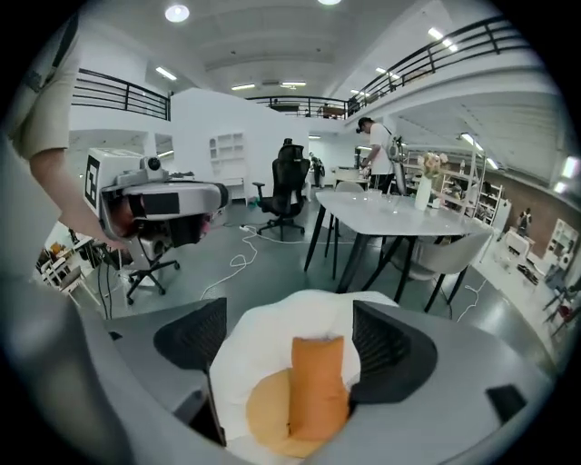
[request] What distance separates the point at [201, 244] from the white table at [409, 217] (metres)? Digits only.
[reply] 2.13
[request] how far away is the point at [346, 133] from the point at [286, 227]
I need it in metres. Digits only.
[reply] 4.74
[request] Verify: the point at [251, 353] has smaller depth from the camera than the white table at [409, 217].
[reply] Yes
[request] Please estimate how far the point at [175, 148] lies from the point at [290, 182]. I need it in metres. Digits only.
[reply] 3.80
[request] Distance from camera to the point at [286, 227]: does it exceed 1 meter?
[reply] Yes
